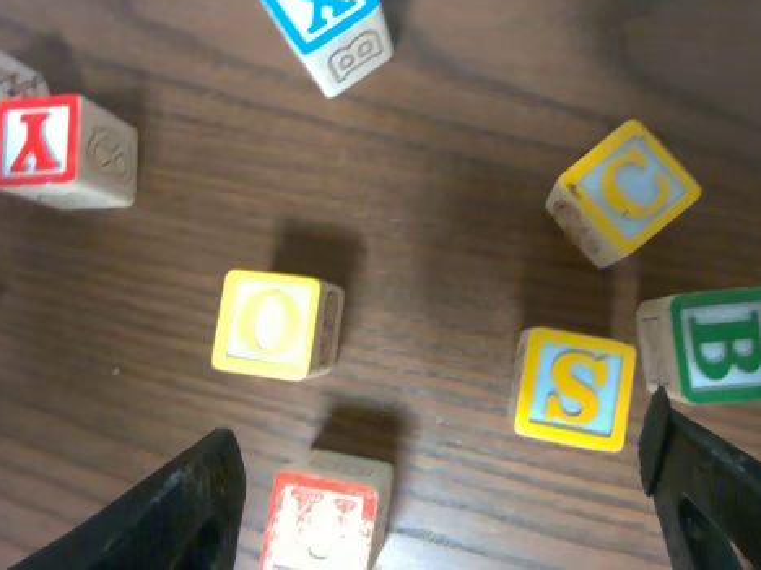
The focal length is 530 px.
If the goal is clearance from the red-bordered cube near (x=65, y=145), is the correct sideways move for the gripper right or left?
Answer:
Right.
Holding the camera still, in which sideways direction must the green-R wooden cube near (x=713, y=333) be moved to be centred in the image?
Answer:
Left.
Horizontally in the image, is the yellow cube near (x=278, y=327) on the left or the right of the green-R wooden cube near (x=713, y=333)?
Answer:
Left.
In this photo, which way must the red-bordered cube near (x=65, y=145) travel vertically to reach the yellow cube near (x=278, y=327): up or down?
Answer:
Down.
